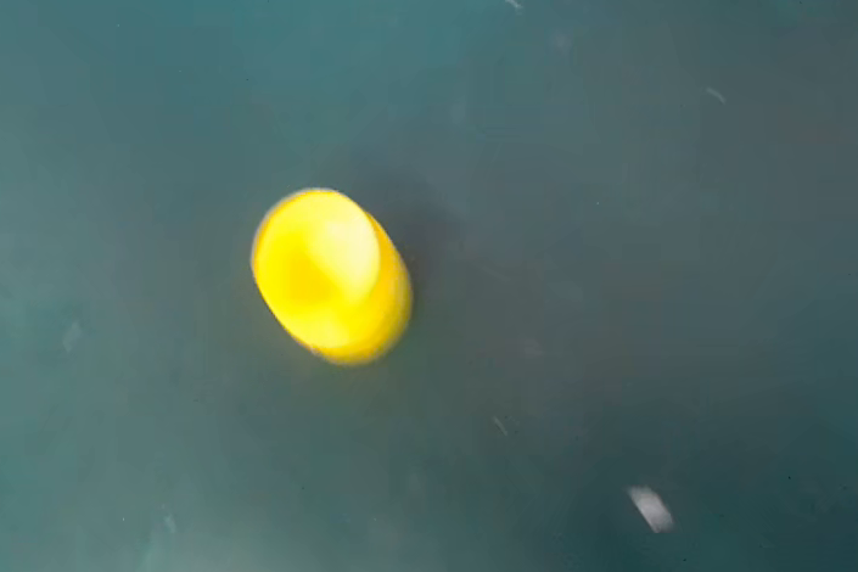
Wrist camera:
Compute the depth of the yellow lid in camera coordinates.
The depth is 7 inches.

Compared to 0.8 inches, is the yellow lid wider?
yes

